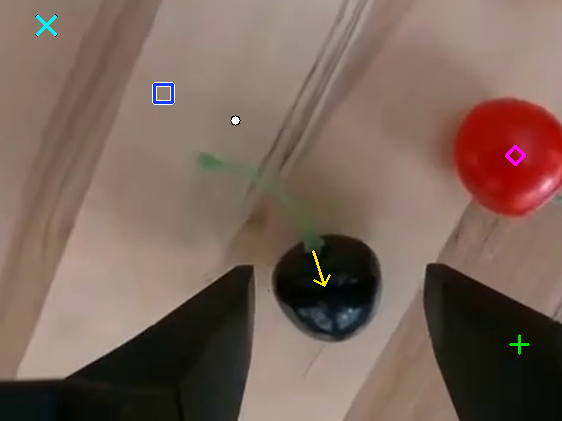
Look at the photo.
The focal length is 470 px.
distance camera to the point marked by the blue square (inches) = 4.3
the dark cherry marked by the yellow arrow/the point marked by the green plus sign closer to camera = point marked by the green plus sign
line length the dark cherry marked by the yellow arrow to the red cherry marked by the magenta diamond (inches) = 1.9
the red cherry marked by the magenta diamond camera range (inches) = 3.7
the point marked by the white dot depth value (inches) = 4.3
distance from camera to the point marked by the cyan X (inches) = 4.2
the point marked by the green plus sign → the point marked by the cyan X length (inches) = 4.5
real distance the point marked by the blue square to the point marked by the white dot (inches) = 0.7
